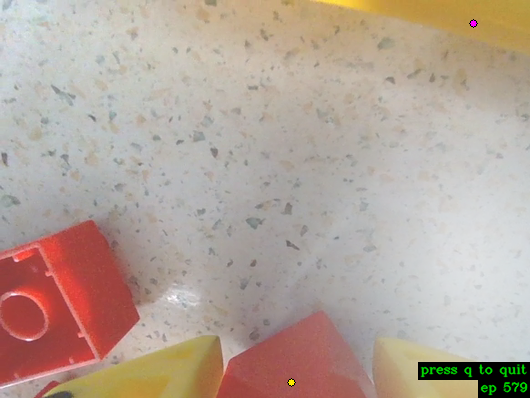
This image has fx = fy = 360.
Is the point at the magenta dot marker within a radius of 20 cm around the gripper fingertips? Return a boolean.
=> True
